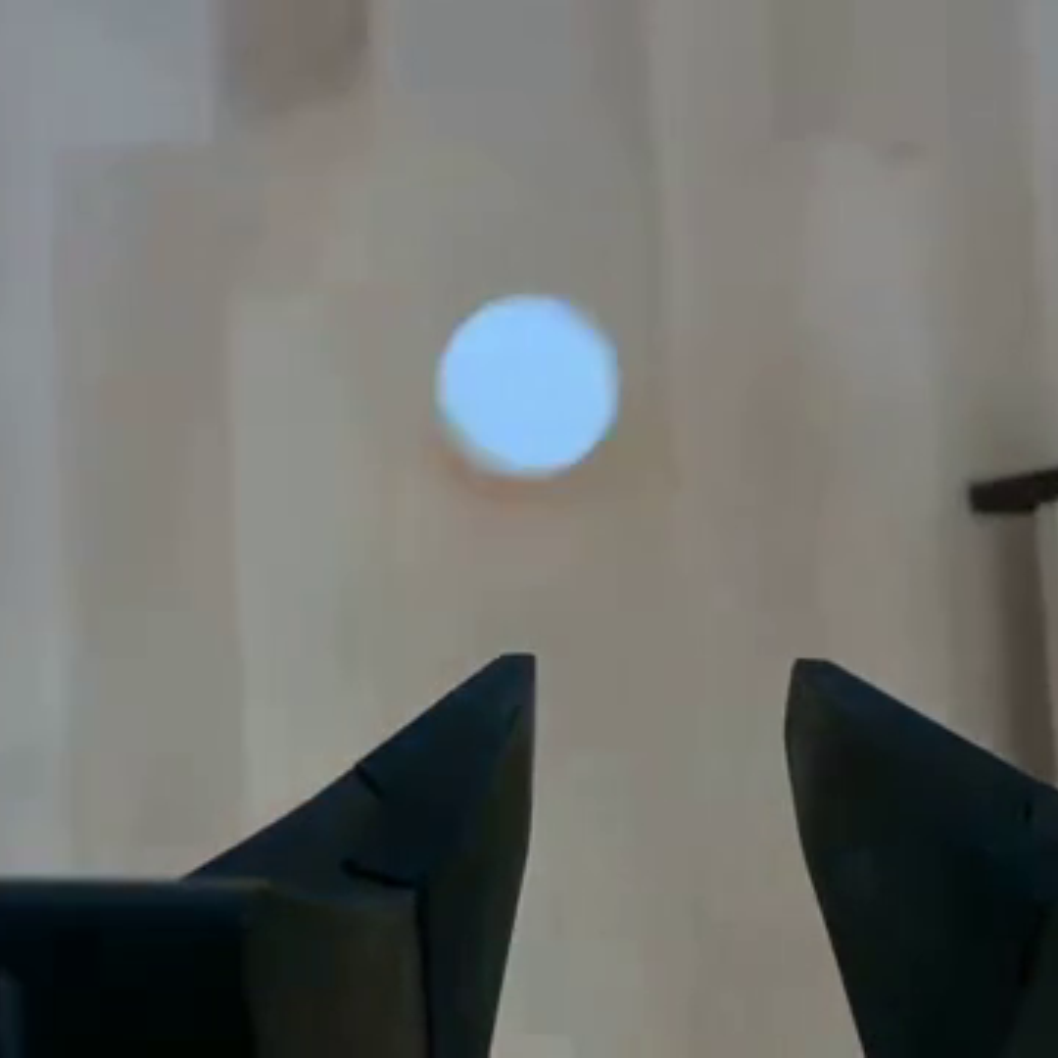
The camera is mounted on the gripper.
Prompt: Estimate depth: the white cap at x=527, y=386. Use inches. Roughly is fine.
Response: It's 9 inches away.

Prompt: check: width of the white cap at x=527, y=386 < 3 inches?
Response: Yes.

